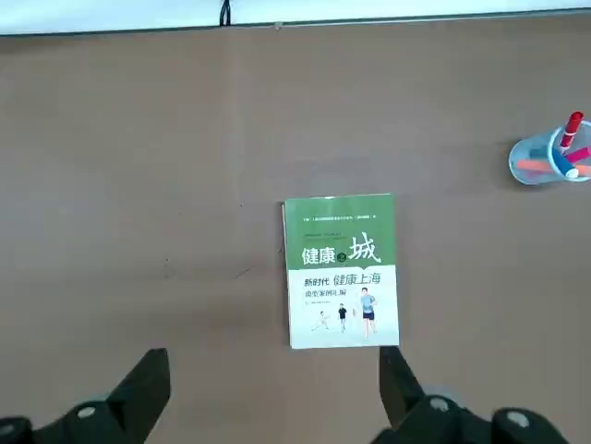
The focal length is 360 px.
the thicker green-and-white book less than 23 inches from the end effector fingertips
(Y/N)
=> Y
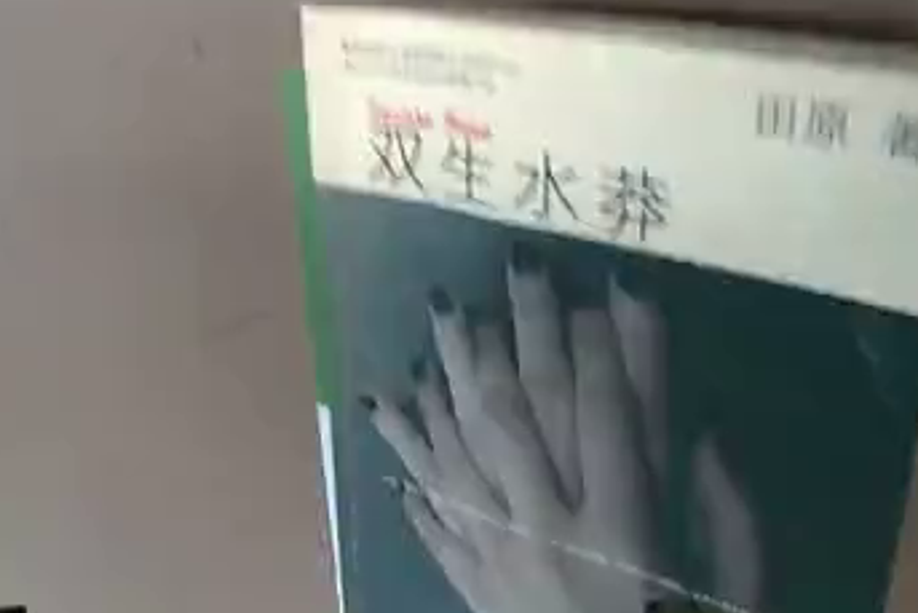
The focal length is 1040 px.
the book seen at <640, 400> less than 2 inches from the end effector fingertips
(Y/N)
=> N
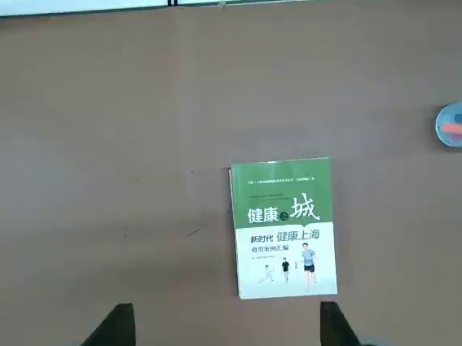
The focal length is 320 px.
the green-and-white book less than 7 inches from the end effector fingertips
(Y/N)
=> N
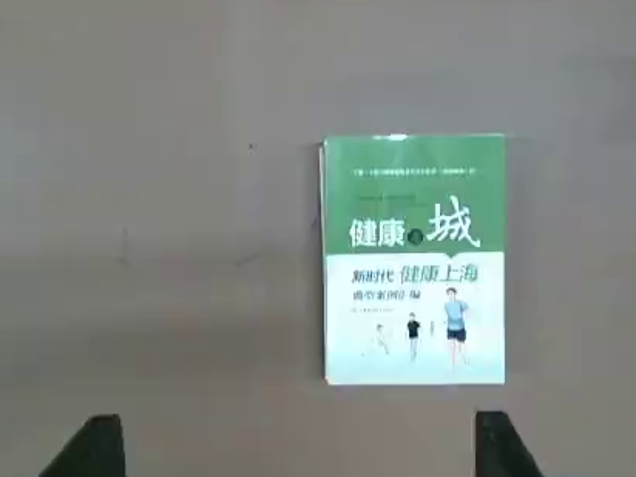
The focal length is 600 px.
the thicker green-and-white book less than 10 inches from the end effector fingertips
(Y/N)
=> N
